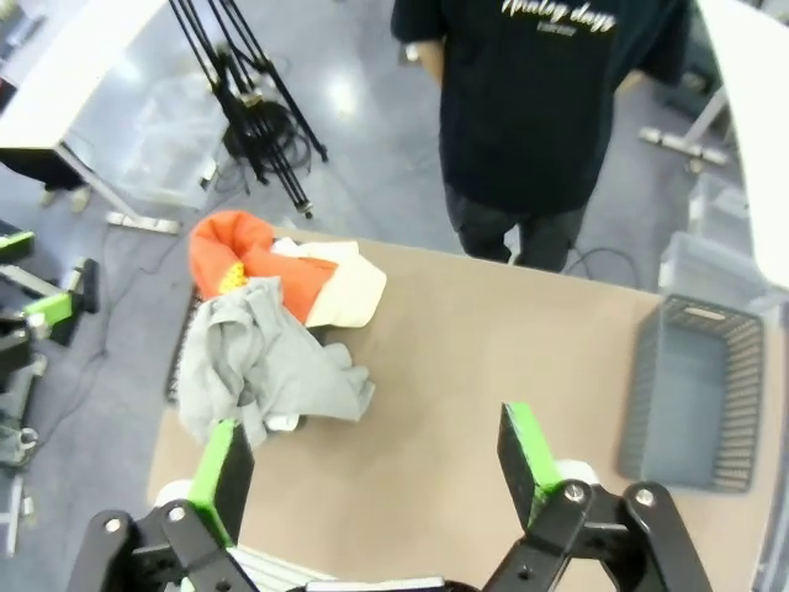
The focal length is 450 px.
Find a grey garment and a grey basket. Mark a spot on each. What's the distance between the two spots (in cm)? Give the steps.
Grey garment: pixel (253, 366), depth ~ 59.5 cm
Grey basket: pixel (694, 406), depth ~ 65.6 cm
Offset across the image ~ 73.3 cm
Depth offset = 65.6 - 59.5 = 6.1 cm
Straight-line distance = sqrt(offset across the image**2 + depth offset**2) = sqrt(73.3**2 + 6.1**2) = 73.6 cm
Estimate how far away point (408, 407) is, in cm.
72.4
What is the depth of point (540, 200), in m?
0.862
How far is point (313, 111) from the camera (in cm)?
205.2
